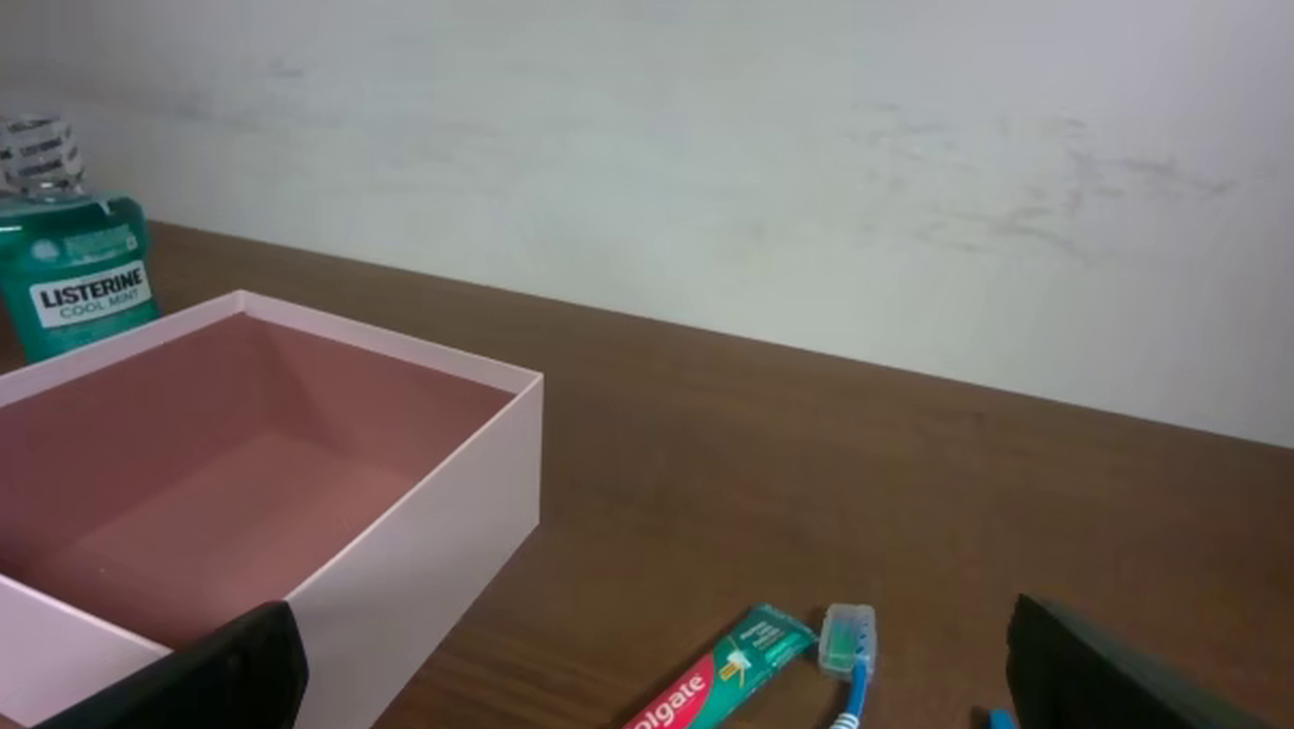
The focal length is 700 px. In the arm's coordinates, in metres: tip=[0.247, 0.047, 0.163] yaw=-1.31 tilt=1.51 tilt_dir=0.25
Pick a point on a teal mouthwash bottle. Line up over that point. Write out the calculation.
Teal mouthwash bottle: pixel (59, 237)
Going straight down, the gripper lands: below the image
Error right in the image: about -0.303 m
Error up in the image: about 0.290 m
Image right, in the arm's axes = (cos(yaw), sin(yaw)) = (cos(-1.31), sin(-1.31)) = (0.258, -0.966)
Image up, in the arm's axes = (-sin(yaw), cos(yaw)) = (0.966, 0.258)
Move = error right * image right + error up * image up = -0.303 * (0.258, -0.966) + 0.290 * (0.966, 0.258) = (0.202, 0.368) m
New position = tip + move = (0.247, 0.047) + (0.202, 0.368) = (0.449, 0.415) m
Distance to move = sqrt(0.202^2 + 0.368^2) = 0.420 m
Lined up before moving (within 0.02 m)? 0.420 >= 0.02, so no
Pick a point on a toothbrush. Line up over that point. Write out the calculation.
Toothbrush: pixel (847, 626)
Going straight down, the gripper lands: below the image
Error right in the image: about 0.112 m
Error up in the image: about 0.164 m
Image right, in the arm's axes = (cos(yaw), sin(yaw)) = (cos(-1.31), sin(-1.31)) = (0.258, -0.966)
Image up, in the arm's axes = (-sin(yaw), cos(yaw)) = (0.966, 0.258)
Move = error right * image right + error up * image up = 0.112 * (0.258, -0.966) + 0.164 * (0.966, 0.258) = (0.187, -0.066) m
New position = tip + move = (0.247, 0.047) + (0.187, -0.066) = (0.434, -0.019) m
Distance to move = sqrt(0.187^2 + (-0.066)^2) = 0.198 m
Lined up before moving (within 0.02 m)? 0.198 >= 0.02, so no
